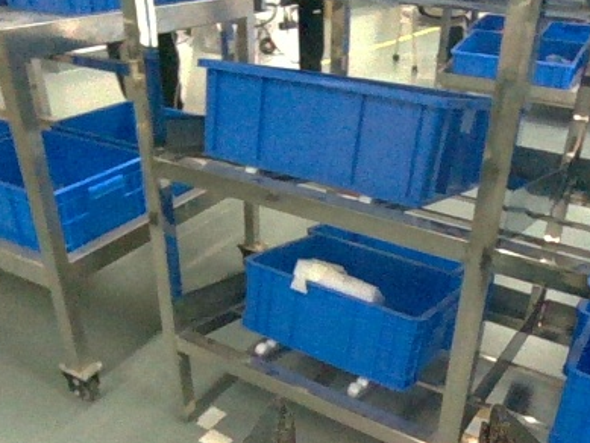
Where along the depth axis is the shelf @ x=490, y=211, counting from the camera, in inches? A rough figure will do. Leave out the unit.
33
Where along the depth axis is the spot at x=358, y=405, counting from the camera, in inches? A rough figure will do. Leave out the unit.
45
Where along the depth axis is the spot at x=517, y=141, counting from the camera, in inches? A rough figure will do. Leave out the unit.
31
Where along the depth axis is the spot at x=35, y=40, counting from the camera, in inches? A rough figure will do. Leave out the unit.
48
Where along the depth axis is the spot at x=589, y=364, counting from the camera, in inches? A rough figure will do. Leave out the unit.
47
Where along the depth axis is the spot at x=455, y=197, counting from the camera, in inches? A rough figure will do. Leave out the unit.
43
